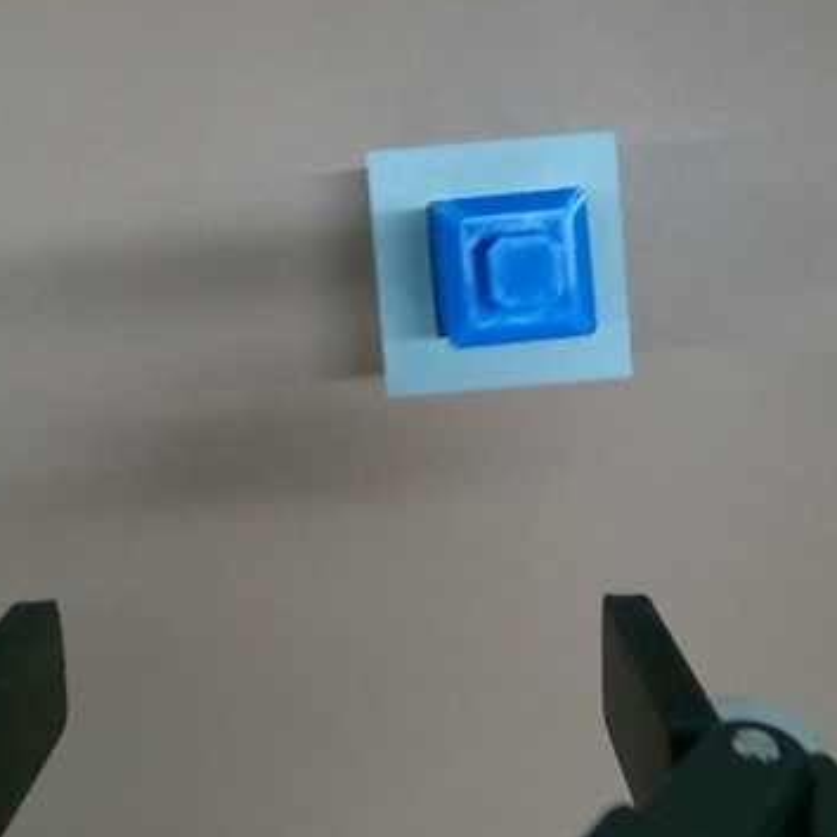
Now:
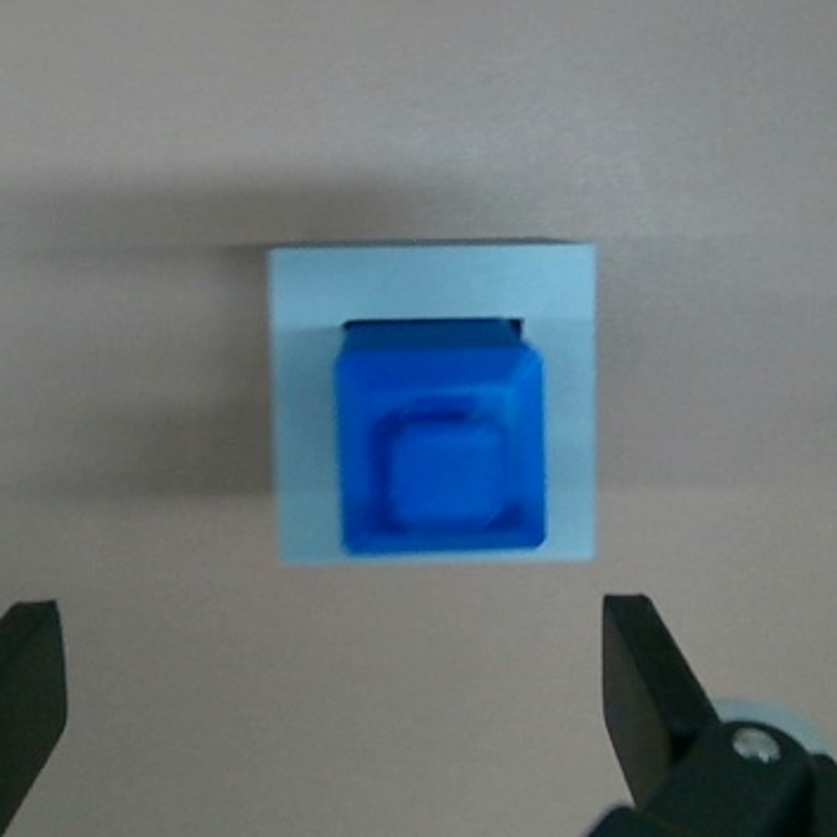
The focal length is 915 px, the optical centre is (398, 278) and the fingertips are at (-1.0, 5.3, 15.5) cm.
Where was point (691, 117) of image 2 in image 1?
[685, 42]
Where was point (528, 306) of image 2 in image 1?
[567, 180]
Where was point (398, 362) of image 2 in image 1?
[476, 209]
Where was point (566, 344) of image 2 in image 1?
[599, 207]
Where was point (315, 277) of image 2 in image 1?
[402, 170]
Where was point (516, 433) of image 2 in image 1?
[570, 246]
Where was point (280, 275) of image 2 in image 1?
[374, 171]
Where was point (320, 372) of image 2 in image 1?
[410, 243]
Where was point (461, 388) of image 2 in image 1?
[526, 216]
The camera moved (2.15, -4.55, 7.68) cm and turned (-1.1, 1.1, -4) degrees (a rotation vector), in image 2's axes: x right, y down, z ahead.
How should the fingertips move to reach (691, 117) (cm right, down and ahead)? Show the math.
In image 1: (685, 42)
Lens distortion: small
Corrected for the turn = (685, 42) rotated by (1.1, -1.1, 4) degrees = (684, 45)
Disparity in y = 45 - 117 = -72 px
Pixels from centre = 45 - 278 = -233 px
Depth = (focal length * move down - pixels from centre * move ahead) / disparity = (915 * (-4.55) - (-233) * 7.68) / (-72) = (-4163.25 - (-1789.44)) / (-72) = -2373.81 / (-72) = 33.0 cm
Right of the camera = (x - centre x) * depth / focal length = (691 - 398) * 33.0 / 915 = 10.6 cm
Down from the camera = (y - centre y) * depth / focal length = (117 - 278) * 33.0 / 915 = -5.8 cm
Offset = (right, down, depth) - fingertips = (10.6, -5.8, 33.0) - (-1.0, 5.3, 15.5) = (11.6, -11.1, 17.5) cm
Between the fingers? no
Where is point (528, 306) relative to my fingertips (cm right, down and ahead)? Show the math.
In image 1: (567, 180)
Lens distortion: small
Corrected for the turn = (567, 180) rotated by (1.1, -1.1, 4) degrees = (556, 174)
Disparity in y = 174 - 306 = -132 px
Pixels from centre = 174 - 278 = -104 px
Depth = (focal length * move down - pixels from centre * move ahead) / disparity = (915 * (-4.55) - (-104) * 7.68) / (-132) = (-4163.25 - (-798.72)) / (-132) = -3364.53 / (-132) = 25.5 cm
Right of the camera = (x - centre x) * depth / focal length = (528 - 398) * 25.5 / 915 = 3.6 cm
Down from the camera = (y - centre y) * depth / focal length = (306 - 278) * 25.5 / 915 = 0.8 cm
Offset = (right, down, depth) - fingertips = (3.6, 0.8, 25.5) - (-1.0, 5.3, 15.5) = (4.6, -4.5, 10.0) cm
Between the fingers? no
